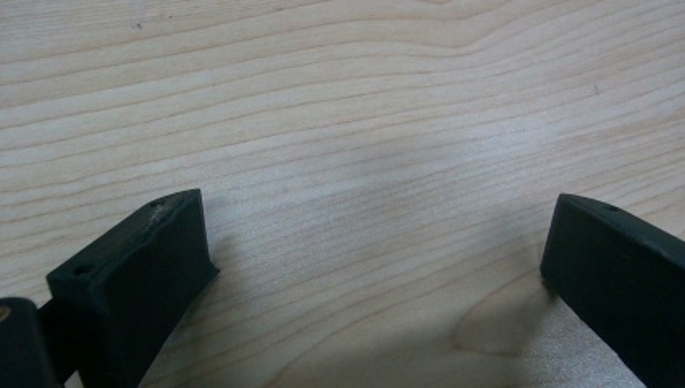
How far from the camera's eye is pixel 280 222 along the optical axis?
0.10 metres

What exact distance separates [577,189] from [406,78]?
6.6 centimetres

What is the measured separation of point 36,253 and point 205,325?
5.5 cm

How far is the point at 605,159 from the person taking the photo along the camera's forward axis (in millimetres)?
111

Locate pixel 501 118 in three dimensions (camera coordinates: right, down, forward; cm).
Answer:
(5.4, -2.5, 11.8)

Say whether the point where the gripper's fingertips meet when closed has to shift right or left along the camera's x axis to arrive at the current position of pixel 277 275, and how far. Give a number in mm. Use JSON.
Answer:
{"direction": "left", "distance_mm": 27}

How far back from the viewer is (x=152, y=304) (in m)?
0.07

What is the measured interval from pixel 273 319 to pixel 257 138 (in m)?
0.06

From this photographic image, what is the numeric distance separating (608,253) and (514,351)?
0.116ft

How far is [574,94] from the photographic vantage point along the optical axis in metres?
0.12

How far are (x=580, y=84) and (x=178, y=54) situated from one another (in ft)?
0.48

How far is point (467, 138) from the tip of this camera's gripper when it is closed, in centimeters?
4.1

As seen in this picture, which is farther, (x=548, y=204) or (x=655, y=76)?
(x=655, y=76)

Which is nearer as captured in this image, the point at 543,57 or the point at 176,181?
the point at 176,181

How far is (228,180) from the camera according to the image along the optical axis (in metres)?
0.11

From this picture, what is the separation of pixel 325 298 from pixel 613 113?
0.11 m

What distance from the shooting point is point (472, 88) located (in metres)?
0.12

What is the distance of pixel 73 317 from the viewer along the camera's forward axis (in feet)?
0.19

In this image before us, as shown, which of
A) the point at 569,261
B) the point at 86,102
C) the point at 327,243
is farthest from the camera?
the point at 86,102

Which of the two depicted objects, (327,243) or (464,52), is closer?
(327,243)

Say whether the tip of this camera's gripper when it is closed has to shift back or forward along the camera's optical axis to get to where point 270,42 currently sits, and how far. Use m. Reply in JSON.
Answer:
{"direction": "forward", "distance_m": 0.019}

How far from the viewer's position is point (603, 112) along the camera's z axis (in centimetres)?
11.9

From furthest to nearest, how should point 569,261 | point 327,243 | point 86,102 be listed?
point 86,102
point 327,243
point 569,261

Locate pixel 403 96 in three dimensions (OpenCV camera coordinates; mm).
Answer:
(21, -34, 122)

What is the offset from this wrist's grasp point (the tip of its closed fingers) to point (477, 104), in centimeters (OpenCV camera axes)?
(3.7, -3.8, 0.7)

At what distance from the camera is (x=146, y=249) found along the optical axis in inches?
2.56

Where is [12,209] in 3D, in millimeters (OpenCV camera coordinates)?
(-99, 4, 104)
